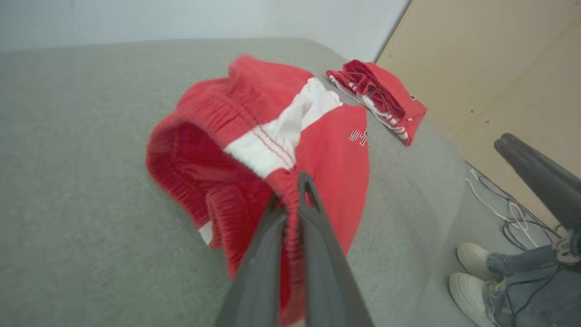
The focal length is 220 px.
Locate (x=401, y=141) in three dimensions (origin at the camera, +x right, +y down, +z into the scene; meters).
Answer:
(0.177, -0.053, 0.358)

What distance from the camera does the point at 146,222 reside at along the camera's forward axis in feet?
0.466

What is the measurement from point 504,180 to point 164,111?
1.444 metres

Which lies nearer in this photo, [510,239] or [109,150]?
[109,150]

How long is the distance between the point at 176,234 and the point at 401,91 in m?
0.411

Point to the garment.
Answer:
[331,150]

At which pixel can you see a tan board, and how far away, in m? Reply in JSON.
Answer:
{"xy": [499, 68], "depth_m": 0.894}

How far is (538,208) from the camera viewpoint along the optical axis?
1.004 m

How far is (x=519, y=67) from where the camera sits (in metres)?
0.854

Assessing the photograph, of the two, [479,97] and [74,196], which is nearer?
[74,196]

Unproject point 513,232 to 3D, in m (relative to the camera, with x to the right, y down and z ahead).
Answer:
(0.968, 0.258, 0.921)

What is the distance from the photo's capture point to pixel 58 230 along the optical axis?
0.121 metres

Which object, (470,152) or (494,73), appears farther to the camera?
(470,152)

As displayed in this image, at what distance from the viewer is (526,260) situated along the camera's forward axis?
1.880ft

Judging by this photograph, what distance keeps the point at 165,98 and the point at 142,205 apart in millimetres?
127

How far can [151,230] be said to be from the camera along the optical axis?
141mm

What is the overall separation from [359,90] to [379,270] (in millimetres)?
280

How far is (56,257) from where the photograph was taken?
114mm

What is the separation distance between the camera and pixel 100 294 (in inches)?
4.47
